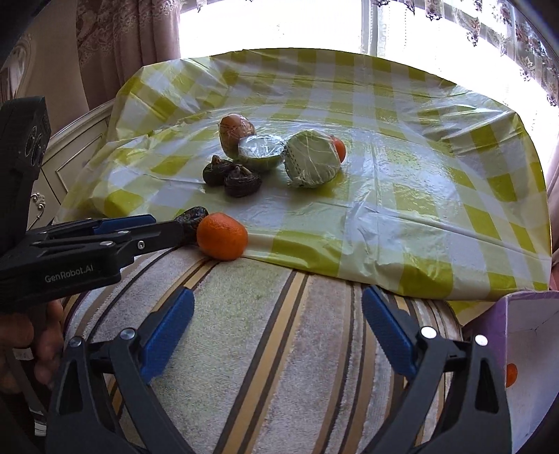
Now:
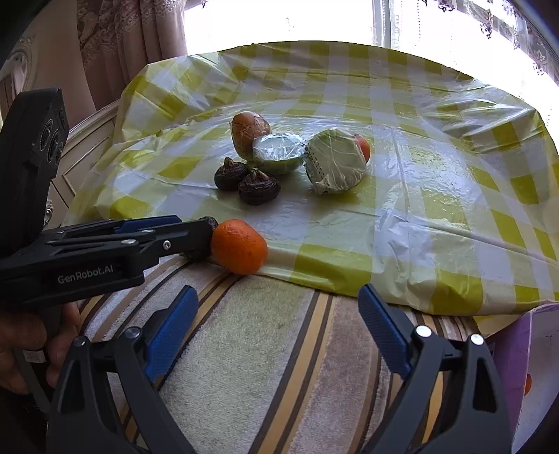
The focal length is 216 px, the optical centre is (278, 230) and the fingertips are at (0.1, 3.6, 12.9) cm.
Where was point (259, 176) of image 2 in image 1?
[243, 171]
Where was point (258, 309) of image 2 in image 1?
[239, 283]
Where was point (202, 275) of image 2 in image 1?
[189, 255]
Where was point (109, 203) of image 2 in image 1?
[104, 195]
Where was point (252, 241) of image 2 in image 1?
[233, 231]
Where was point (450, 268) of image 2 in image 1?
[419, 253]
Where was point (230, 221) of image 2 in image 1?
[213, 215]
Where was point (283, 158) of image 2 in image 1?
[265, 156]
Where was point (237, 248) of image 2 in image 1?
[219, 238]
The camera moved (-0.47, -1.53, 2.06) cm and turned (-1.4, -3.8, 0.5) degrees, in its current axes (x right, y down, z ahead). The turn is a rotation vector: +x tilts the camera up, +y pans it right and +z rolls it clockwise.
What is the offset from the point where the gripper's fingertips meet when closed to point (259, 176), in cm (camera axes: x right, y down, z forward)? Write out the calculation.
Same point in image 1: (243, 171)
Lens distortion: small
Corrected for the turn = (243, 171) rotated by (1.4, 3.8, -0.5) degrees = (257, 166)
Disparity in y = 166 − 176 = -10 px
Pixels from centre = 166 − 230 = -64 px
Depth = (focal length × move down − pixels from centre × move ahead) ÷ disparity = (216 × (-1.53) − (-64) × 2.06) ÷ (-10) = (-330.48 − (-131.84)) ÷ (-10) = -198.64 ÷ (-10) = 19.9 cm
Right of the camera = (x − centre x) × depth ÷ focal length = (259 − 278) × 19.9 ÷ 216 = -1.8 cm
Down from the camera = (y − centre y) × depth ÷ focal length = (176 − 230) × 19.9 ÷ 216 = -5.0 cm
Offset = (right, down, depth) − fingertips = (-1.8, -5.0, 19.9) − (0.1, 3.6, 12.9) = (-1.9, -8.6, 7.0) cm
Would the fingertips close on that exact spot? no
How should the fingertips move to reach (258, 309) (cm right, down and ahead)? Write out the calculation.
Same point in image 1: (239, 283)
Lens distortion: small
Corrected for the turn = (239, 283) rotated by (1.4, 3.8, -0.5) degrees = (254, 277)
Disparity in y = 277 − 309 = -32 px
Pixels from centre = 277 − 230 = 47 px
Depth = (focal length × move down − pixels from centre × move ahead) ÷ disparity = (216 × (-1.53) − 47 × 2.06) ÷ (-32) = (-330.48 − 96.82) ÷ (-32) = -427.3 ÷ (-32) = 13.4 cm
Right of the camera ≈ -1.3 cm
Down from the camera ≈ 5.1 cm
Offset = (right, down, depth) − fingertips = (-1.3, 5.1, 13.4) − (0.1, 3.6, 12.9) = (-1.4, 1.5, 0.5) cm
Would the fingertips close on that exact spot? maybe
